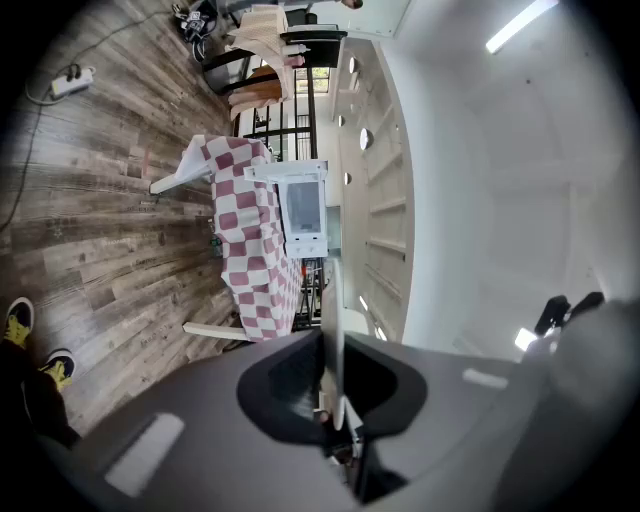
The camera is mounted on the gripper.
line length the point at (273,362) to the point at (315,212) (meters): 0.84
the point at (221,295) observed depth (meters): 1.32
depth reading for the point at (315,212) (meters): 0.85
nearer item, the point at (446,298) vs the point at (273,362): point at (273,362)
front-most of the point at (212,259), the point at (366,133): point at (212,259)
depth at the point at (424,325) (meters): 2.02
